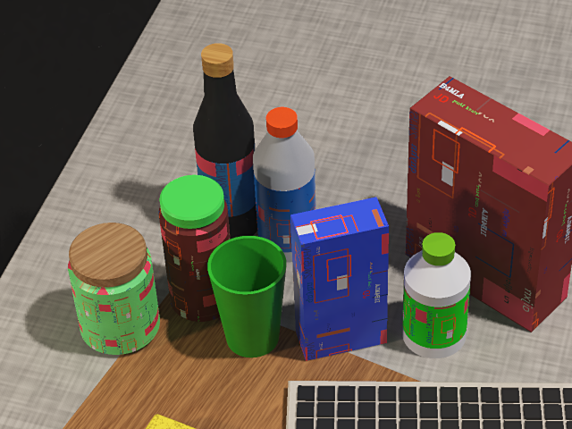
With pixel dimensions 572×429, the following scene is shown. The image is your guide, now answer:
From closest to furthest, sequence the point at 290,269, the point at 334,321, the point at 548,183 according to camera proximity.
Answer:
the point at 548,183
the point at 334,321
the point at 290,269

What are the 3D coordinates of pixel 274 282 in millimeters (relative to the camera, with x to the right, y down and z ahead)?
(-10, 63, 1454)

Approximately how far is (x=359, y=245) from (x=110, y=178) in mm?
389

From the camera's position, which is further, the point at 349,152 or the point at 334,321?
the point at 349,152

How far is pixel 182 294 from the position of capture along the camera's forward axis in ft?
5.027

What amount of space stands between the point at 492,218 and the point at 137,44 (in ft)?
1.883

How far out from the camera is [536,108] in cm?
176.4

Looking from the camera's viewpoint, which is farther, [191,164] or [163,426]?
[191,164]

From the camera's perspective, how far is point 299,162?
152.9cm

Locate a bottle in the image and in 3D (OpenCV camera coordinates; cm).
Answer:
[282,178], at (-0.3, -3.5, 152.9)

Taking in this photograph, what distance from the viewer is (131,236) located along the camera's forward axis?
1490 millimetres

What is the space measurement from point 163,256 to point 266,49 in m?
0.343

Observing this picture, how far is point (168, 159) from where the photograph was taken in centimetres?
172.7

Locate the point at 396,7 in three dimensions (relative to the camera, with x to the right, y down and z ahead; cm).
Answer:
(13.3, -24.9, 189.7)

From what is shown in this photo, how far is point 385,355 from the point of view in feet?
5.007

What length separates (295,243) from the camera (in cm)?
143.6

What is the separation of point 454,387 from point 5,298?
0.463 m

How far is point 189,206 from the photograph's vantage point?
1466 millimetres
